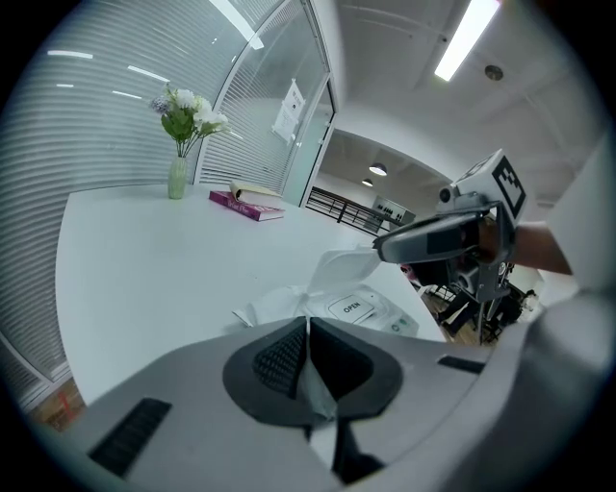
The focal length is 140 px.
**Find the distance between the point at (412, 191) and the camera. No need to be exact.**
~313 cm.

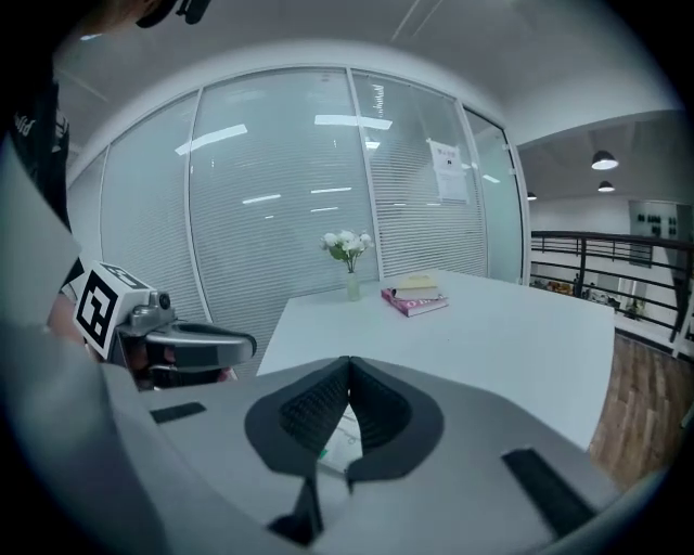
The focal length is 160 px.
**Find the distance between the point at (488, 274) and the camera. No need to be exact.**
~131 cm.

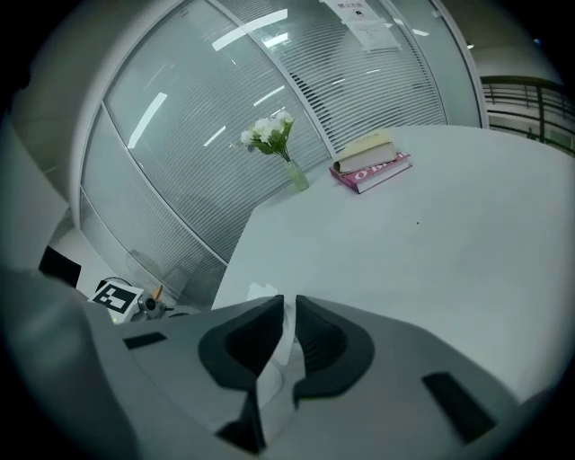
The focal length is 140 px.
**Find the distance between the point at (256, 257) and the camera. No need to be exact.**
~35 cm.

